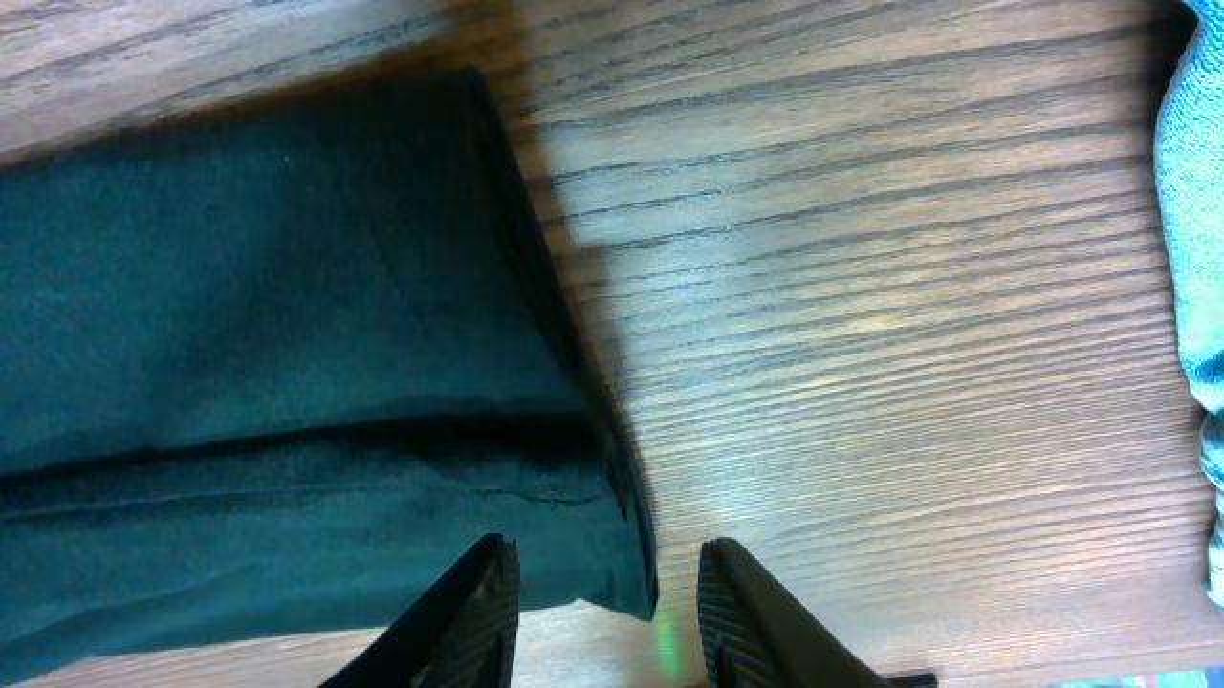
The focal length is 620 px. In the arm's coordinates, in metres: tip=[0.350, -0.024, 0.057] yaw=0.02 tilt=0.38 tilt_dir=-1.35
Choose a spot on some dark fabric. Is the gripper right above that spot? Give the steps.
Dark fabric: at (303, 404)
Where the gripper would land: (585, 299)
Error right in the image ≈ -0.069 m
Error up in the image ≈ -0.025 m
Image right, in the arm's axes = (cos(yaw), sin(yaw)) = (cos(0.02), sin(0.02)) = (1.000, 0.020)
Image up, in the arm's axes = (-sin(yaw), cos(yaw)) = (-0.020, 1.000)
Move = error right × image right + error up × image up = -0.069 × (1.000, 0.020) + (-0.025) × (-0.020, 1.000) = (-0.069, -0.026) m
Goal = tip + move = (0.350, -0.024) + (-0.069, -0.026) = (0.281, -0.050) m
Length of the move = √((-0.069)² + (-0.026)²) = 0.074 m
Lined up (within 0.02 m)? 0.074 ≥ 0.02, so no
